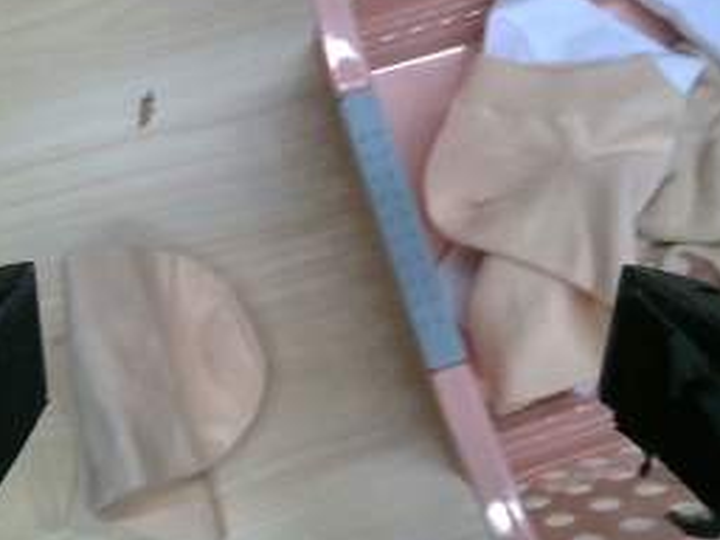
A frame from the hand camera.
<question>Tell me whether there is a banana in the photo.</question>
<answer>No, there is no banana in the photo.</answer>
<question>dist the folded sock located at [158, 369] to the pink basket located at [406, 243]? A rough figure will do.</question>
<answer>113 mm.</answer>
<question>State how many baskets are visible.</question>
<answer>One basket</answer>
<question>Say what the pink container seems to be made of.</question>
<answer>Plastic</answer>
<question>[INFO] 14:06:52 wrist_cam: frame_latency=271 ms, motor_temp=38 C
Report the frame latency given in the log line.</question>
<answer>271 ms</answer>
